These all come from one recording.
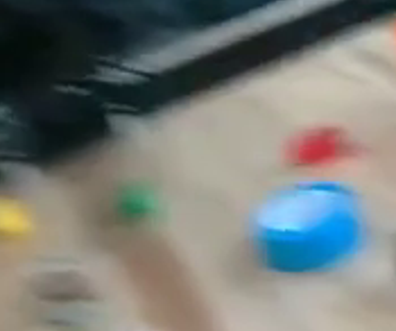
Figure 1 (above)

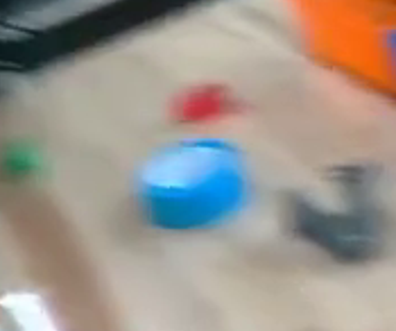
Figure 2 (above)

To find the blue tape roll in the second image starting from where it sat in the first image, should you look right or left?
Left.
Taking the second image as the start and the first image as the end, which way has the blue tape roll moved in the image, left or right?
Right.
